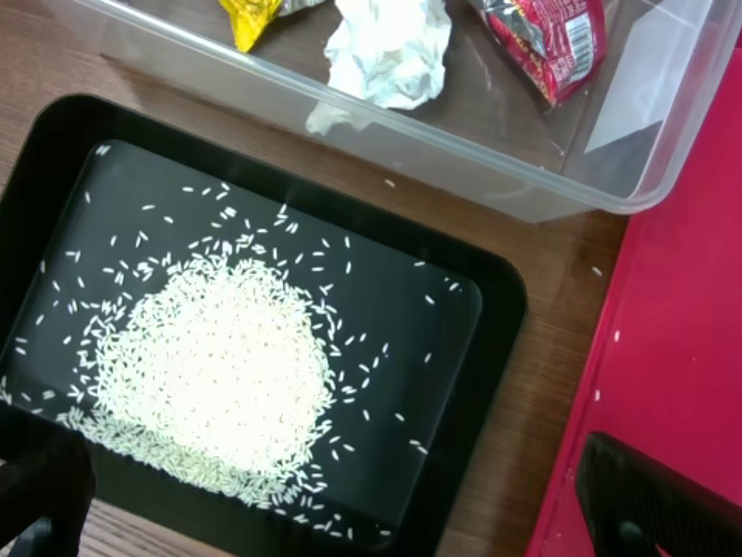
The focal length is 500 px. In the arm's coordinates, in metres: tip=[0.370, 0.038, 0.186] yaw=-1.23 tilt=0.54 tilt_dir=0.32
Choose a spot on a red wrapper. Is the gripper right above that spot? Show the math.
Red wrapper: pixel (549, 31)
Where the gripper would land: (332, 368)
Gap right in the picture ~ 0.107 m
Gap up in the picture ~ 0.174 m
Picture right, in the arm's axes = (cos(yaw), sin(yaw)) = (cos(-1.23), sin(-1.23)) = (0.334, -0.942)
Picture up, in the arm's axes = (-sin(yaw), cos(yaw)) = (0.942, 0.334)
Move = gap right * picture right + gap up * picture up = 0.107 * (0.334, -0.942) + 0.174 * (0.942, 0.334) = (0.200, -0.043) m
New position = tip + move = (0.370, 0.038) + (0.200, -0.043) = (0.570, -0.005) m
Distance to move = sqrt(0.200**2 + (-0.043)**2) = 0.205 m
Lined up (within 0.02 m)? 0.205 >= 0.02, so no
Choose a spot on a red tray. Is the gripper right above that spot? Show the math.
Red tray: pixel (707, 384)
Where the gripper would land: (332, 368)
Gap right in the picture ~ 0.220 m
Gap up in the picture ~ -0.007 m
Picture right, in the arm's axes = (cos(yaw), sin(yaw)) = (cos(-1.23), sin(-1.23)) = (0.334, -0.942)
Picture up, in the arm's axes = (-sin(yaw), cos(yaw)) = (0.942, 0.334)
Move = gap right * picture right + gap up * picture up = 0.220 * (0.334, -0.942) + (-0.007) * (0.942, 0.334) = (0.067, -0.210) m
New position = tip + move = (0.370, 0.038) + (0.067, -0.210) = (0.437, -0.172) m
Distance to move = sqrt(0.067**2 + (-0.210)**2) = 0.220 m
Lined up (within 0.02 m)? 0.220 >= 0.02, so no
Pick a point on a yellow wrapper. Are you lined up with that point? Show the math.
Yellow wrapper: pixel (248, 25)
Where the gripper would land: (332, 368)
Gap right in the picture ~ -0.051 m
Gap up in the picture ~ 0.194 m
Picture right, in the arm's axes = (cos(yaw), sin(yaw)) = (cos(-1.23), sin(-1.23)) = (0.334, -0.942)
Picture up, in the arm's axes = (-sin(yaw), cos(yaw)) = (0.942, 0.334)
Move = gap right * picture right + gap up * picture up = -0.051 * (0.334, -0.942) + 0.194 * (0.942, 0.334) = (0.166, 0.113) m
New position = tip + move = (0.370, 0.038) + (0.166, 0.113) = (0.536, 0.151) m
Distance to move = sqrt(0.166**2 + 0.113**2) = 0.201 m
Lined up (within 0.02 m)? 0.201 >= 0.02, so no
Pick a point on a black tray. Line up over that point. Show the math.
Black tray: pixel (391, 485)
Where the gripper would land: (332, 368)
Gap right in the picture ~ 0.035 m
Gap up in the picture ~ -0.066 m
Picture right, in the arm's axes = (cos(yaw), sin(yaw)) = (cos(-1.23), sin(-1.23)) = (0.334, -0.942)
Picture up, in the arm's axes = (-sin(yaw), cos(yaw)) = (0.942, 0.334)
Move = gap right * picture right + gap up * picture up = 0.035 * (0.334, -0.942) + (-0.066) * (0.942, 0.334) = (-0.050, -0.055) m
New position = tip + move = (0.370, 0.038) + (-0.050, -0.055) = (0.320, -0.017) m
Distance to move = sqrt((-0.050)**2 + (-0.055)**2) = 0.074 m
Lined up before moving (within 0.02 m)? 0.074 >= 0.02, so no
